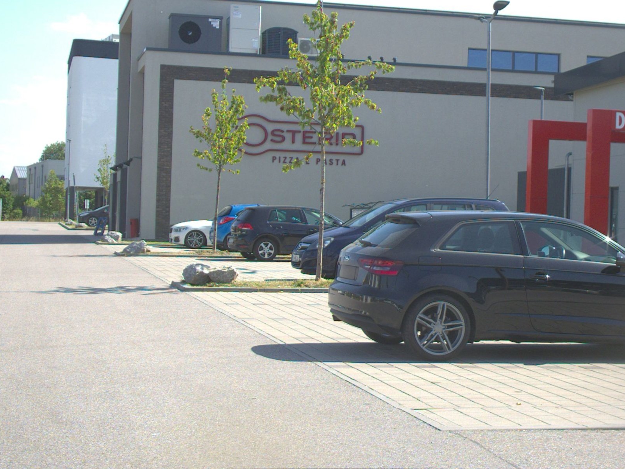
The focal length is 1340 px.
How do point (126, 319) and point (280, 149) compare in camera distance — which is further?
point (280, 149)

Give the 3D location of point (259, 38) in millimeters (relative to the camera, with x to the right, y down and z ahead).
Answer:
(-2034, -7425, 50969)

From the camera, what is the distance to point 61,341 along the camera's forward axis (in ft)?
47.3

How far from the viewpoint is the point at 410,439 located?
835 centimetres

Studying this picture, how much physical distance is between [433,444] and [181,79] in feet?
135

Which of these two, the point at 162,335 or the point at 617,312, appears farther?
the point at 162,335

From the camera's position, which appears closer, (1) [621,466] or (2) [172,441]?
(1) [621,466]

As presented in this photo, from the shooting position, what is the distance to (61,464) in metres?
7.64

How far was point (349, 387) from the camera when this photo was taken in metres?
10.8

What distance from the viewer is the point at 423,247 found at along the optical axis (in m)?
12.5

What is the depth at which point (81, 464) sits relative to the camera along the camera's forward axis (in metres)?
7.70

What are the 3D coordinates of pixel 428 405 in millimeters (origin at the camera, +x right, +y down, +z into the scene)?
(851, 1251, 9839)

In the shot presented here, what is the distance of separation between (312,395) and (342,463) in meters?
2.75

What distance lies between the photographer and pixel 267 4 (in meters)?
52.7

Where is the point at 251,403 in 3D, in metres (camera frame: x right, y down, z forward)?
(-0.45, 1.24, 9.88)

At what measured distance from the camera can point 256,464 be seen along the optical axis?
25.0 ft

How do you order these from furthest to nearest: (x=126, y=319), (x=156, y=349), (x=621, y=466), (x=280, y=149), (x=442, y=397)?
(x=280, y=149) > (x=126, y=319) > (x=156, y=349) > (x=442, y=397) > (x=621, y=466)

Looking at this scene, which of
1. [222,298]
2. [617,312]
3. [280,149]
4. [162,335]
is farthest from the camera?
[280,149]

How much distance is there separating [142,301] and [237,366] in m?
7.93

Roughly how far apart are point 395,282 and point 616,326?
2.25 m

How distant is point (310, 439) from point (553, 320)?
482 centimetres

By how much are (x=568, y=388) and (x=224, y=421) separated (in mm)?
3392

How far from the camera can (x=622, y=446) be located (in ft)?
27.6
